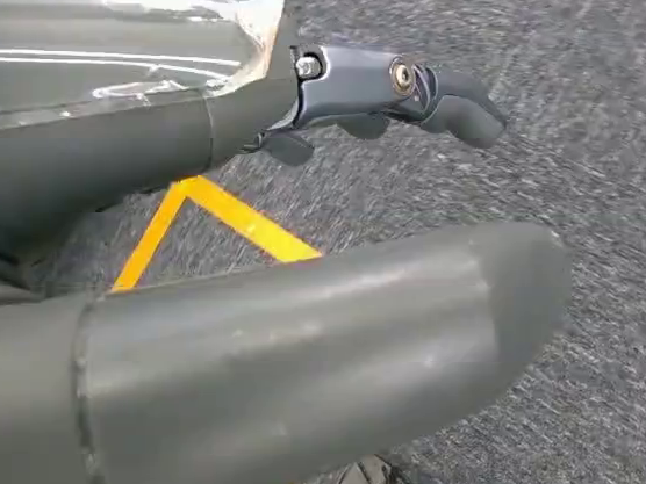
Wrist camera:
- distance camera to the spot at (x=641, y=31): 44.2 cm
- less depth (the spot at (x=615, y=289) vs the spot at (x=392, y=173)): the spot at (x=615, y=289)
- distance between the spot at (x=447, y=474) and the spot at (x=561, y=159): 30.8 cm
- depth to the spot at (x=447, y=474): 44.2 cm
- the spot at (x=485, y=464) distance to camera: 42.9 cm
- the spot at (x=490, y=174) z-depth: 48.2 cm
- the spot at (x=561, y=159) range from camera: 45.3 cm
